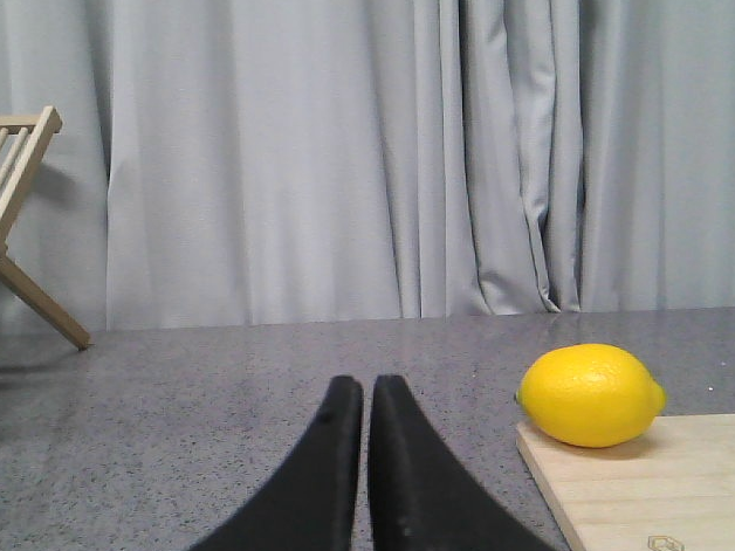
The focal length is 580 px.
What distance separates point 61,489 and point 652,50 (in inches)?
30.01

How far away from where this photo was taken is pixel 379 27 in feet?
2.252

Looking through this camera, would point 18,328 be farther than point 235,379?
Yes

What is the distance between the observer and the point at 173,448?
1.450 ft

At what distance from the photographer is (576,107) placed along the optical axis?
678 millimetres

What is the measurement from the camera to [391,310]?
0.747 meters

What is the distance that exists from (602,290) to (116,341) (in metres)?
0.603

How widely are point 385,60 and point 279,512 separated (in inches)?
27.27

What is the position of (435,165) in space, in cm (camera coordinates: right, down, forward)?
(8.3, -13.4, 69.5)

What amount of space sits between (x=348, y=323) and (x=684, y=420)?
399mm

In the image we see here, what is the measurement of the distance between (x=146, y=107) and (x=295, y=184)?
19.1 centimetres

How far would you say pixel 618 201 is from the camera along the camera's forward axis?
728 millimetres

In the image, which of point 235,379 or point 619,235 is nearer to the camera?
point 235,379

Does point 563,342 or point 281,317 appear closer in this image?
point 563,342

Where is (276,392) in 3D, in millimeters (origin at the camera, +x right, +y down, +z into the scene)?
(-83, 107, 535)

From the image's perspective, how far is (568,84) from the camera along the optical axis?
0.673 m

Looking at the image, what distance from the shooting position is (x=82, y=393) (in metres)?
0.547

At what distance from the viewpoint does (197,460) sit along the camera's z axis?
42.6 centimetres

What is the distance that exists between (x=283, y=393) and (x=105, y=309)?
317 millimetres

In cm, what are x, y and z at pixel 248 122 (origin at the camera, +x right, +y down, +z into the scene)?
(-14.8, -19.1, 71.2)

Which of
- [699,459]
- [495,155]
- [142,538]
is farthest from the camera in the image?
[495,155]

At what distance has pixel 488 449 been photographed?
0.426 meters

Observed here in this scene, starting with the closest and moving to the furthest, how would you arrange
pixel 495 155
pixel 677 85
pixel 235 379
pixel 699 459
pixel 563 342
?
pixel 699 459, pixel 235 379, pixel 563 342, pixel 495 155, pixel 677 85
